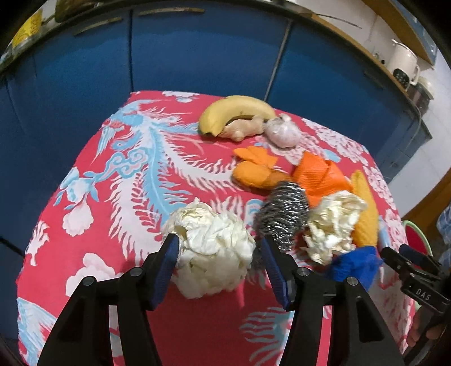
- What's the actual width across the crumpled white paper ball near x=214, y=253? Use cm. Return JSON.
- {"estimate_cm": 5.2}
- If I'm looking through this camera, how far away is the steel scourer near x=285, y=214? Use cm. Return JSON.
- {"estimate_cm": 12.9}
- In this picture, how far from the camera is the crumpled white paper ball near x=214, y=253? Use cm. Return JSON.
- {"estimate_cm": 10.6}
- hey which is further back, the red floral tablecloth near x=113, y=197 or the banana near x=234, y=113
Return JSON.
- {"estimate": "banana"}
